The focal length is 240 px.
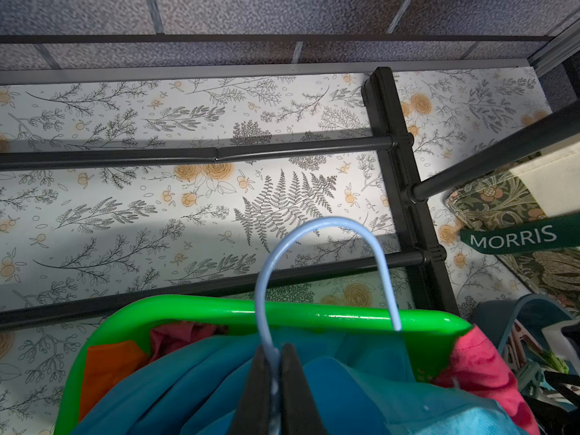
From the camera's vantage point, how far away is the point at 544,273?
0.388 metres

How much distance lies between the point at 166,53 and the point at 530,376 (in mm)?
629

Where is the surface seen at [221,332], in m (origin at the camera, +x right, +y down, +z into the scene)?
(-0.066, 0.103, 0.229)

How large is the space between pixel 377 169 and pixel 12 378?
49.4cm

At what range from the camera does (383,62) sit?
0.462 meters

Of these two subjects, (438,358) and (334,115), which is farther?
(334,115)

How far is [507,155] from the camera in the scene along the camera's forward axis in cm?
23.8

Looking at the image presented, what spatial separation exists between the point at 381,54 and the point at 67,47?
0.488 metres

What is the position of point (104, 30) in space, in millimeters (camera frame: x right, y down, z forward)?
(-240, -225, 296)

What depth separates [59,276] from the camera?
253mm

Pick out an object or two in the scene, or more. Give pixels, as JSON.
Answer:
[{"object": "hanger hook", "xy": [338, 221]}]

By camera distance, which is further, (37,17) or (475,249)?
(475,249)

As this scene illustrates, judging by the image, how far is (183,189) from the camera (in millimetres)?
307

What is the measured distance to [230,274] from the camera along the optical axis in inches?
11.76

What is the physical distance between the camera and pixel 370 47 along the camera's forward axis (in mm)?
436

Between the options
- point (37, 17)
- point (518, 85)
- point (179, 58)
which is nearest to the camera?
point (37, 17)

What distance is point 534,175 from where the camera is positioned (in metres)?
0.313

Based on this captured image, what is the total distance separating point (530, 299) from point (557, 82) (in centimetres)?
52.8
